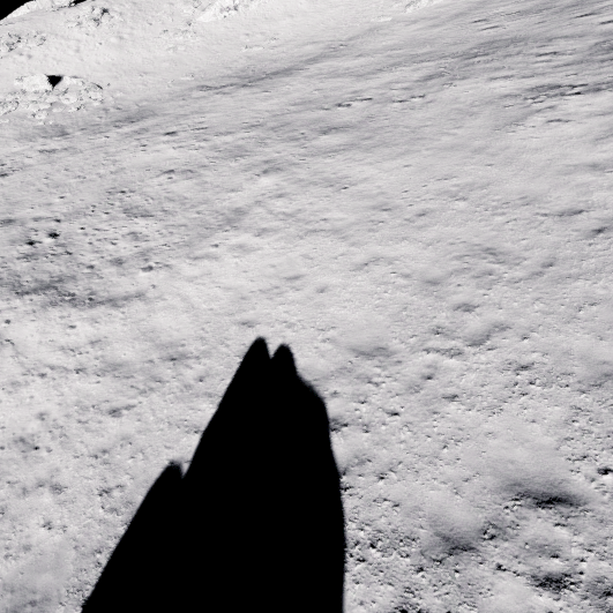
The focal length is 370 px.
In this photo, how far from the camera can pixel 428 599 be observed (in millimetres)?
5763

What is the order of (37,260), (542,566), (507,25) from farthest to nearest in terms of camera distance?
1. (507,25)
2. (37,260)
3. (542,566)

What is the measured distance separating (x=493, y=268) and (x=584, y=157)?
5.32 metres

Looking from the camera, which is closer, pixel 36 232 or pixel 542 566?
pixel 542 566

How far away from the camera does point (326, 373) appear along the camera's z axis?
9.12 metres

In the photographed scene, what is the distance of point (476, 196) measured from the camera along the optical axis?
11529mm

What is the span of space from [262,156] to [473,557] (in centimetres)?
1685

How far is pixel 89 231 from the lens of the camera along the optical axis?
16430 mm

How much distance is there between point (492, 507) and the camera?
20.5 feet

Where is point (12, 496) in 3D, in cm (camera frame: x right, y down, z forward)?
(-683, 439, 894)

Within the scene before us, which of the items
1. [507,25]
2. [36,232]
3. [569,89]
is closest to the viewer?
[569,89]

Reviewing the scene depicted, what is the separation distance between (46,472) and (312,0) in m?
47.0

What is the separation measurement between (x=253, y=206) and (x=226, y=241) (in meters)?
2.13

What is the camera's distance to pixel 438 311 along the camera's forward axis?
9184 mm

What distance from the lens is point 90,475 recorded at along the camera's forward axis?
29.3ft

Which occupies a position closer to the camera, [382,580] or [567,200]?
[382,580]

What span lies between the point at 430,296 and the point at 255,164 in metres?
11.6

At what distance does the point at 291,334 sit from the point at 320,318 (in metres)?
0.92

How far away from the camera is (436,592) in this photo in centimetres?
579

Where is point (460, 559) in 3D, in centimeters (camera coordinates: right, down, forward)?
(237, 386, 596)

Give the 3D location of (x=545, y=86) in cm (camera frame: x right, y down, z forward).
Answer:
(993, -918, 1469)

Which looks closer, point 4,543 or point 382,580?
point 382,580

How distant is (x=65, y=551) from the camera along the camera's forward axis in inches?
309
